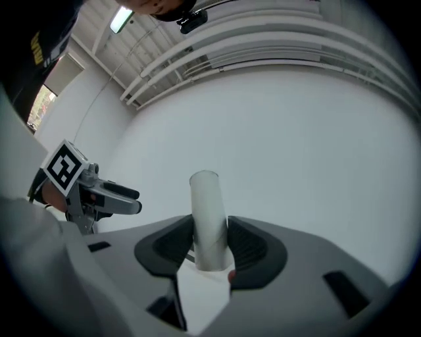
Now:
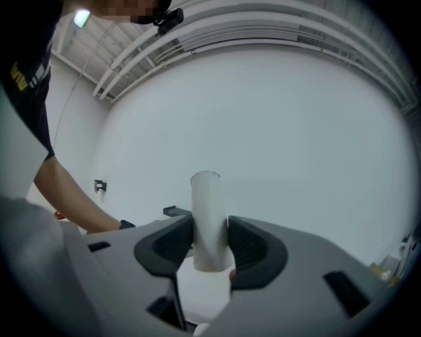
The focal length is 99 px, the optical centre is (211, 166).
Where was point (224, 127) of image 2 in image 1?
[254, 148]
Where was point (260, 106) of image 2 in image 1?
[292, 129]
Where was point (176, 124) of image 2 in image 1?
[201, 140]
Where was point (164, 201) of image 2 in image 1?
hidden
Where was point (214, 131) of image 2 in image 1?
[243, 151]
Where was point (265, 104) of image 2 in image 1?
[297, 127]
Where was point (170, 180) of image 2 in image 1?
[188, 198]
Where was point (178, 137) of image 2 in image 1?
[203, 153]
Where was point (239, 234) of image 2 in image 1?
on the gripper
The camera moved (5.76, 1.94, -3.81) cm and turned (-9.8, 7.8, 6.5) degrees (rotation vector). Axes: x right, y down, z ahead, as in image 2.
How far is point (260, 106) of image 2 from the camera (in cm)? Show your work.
Same point in image 1: (292, 129)
Lens distortion: too large to triangulate
Depth ≈ 41.7 cm
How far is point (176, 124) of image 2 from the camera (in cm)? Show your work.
Same point in image 1: (201, 140)
Lens distortion: small
With the camera's turn undone = (201, 140) rotated by (9.8, -7.8, -6.5) degrees = (182, 122)
Disparity in x = 182 − 176 = 6 px, too small to triangulate
Depth ≈ 54.6 cm
